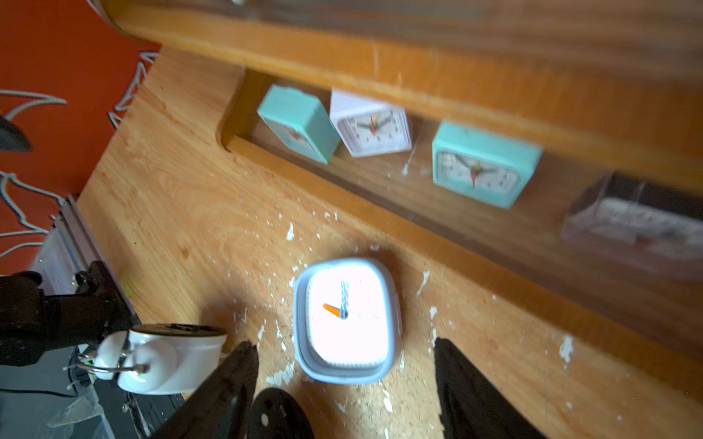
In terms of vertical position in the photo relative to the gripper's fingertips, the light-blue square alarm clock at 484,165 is further up.
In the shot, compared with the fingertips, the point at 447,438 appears lower.
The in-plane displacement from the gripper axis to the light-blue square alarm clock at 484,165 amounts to 90 mm to the right and 43 mm up.
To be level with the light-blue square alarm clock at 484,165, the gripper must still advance 94 mm.
